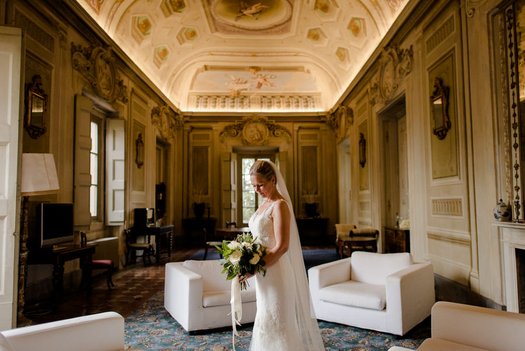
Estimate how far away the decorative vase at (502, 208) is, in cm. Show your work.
Edges: (501, 198), (501, 221)
True size ≈ 22.2 cm
Size in pixels = 221 - 198 = 23 px
Focal length ≈ 360 px
Distance from the camera = focal length × true size / size in pixels = 360 × 22.2 / 23 = 347.5 cm
